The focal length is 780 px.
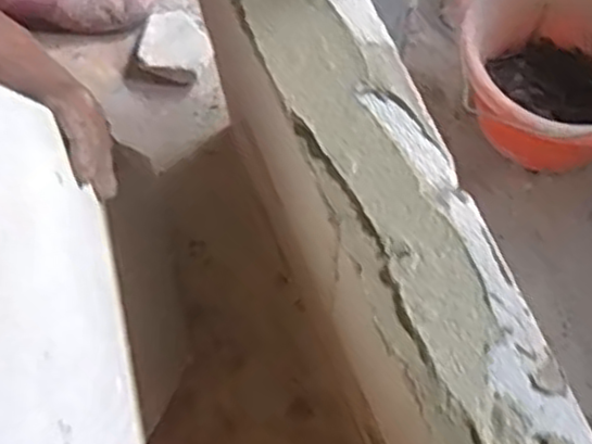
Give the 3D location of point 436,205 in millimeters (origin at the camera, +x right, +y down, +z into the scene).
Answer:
(73, -8, 399)

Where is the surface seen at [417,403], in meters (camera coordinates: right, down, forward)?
(0.058, 0.087, 0.367)

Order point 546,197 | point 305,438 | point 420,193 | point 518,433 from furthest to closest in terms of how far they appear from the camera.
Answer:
point 546,197 > point 305,438 > point 420,193 > point 518,433

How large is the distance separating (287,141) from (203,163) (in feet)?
1.493

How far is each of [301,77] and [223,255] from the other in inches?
17.32

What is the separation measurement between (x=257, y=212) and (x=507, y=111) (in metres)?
0.294

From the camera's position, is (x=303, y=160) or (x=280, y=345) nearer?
(x=303, y=160)

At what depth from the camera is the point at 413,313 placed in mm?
377

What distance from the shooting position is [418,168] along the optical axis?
0.411 m

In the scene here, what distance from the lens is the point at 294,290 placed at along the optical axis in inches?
32.15

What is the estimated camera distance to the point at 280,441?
76.5 centimetres

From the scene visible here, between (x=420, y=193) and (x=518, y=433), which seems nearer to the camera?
(x=518, y=433)

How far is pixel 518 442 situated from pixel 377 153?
0.162 m

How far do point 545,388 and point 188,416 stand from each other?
1.612ft

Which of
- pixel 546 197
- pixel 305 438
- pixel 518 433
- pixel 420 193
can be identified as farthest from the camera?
pixel 546 197

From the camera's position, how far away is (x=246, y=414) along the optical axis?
782 mm

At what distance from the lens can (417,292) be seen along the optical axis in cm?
38.0

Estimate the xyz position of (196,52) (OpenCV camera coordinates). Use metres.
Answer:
(-0.109, -0.187, 0.881)

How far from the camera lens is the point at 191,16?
925 mm

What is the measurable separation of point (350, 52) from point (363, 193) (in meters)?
0.085

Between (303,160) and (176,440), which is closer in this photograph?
(303,160)

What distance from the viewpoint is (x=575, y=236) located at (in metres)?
0.825

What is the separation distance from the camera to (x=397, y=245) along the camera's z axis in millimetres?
389
